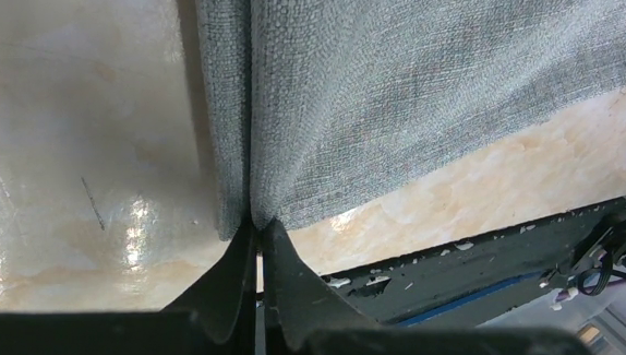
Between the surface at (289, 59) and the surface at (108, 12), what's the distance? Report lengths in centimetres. 4.0
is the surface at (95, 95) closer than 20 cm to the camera yes
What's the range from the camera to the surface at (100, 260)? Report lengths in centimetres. 12.6
